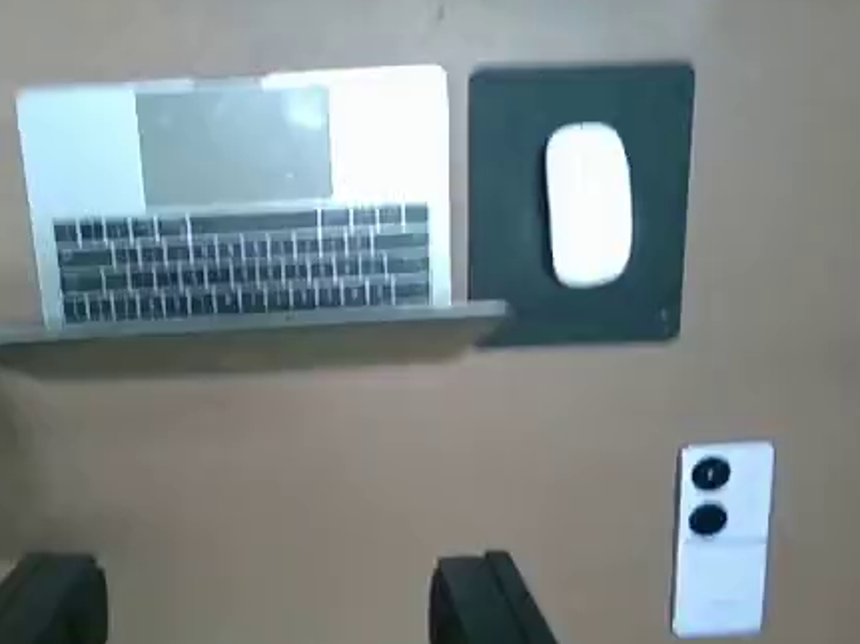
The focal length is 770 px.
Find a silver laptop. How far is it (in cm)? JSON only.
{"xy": [288, 192], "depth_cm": 56.1}
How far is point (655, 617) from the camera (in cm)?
64.1
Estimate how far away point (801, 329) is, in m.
0.591
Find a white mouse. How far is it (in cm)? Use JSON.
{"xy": [585, 160], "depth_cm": 54.3}
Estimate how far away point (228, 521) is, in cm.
61.8
